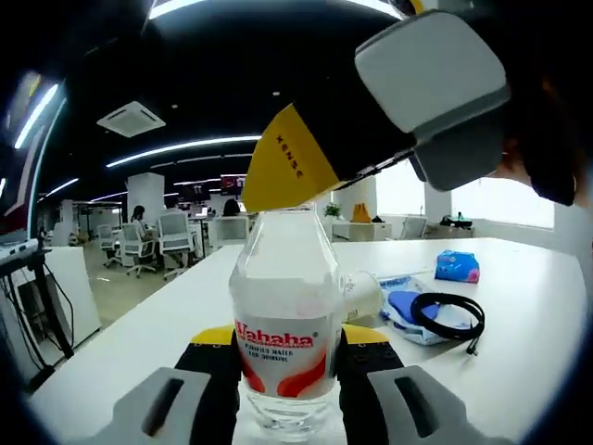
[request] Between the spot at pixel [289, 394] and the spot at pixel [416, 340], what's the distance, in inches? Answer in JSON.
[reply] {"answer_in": 8.0}
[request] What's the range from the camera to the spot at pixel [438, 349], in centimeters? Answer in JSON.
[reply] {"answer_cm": 16.2}
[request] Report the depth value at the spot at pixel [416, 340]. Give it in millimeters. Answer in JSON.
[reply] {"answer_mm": 185}
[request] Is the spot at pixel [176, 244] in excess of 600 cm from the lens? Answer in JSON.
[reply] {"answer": false}
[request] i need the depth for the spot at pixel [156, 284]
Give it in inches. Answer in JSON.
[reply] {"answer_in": 91.2}
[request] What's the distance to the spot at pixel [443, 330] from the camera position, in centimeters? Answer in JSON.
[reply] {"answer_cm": 16.1}
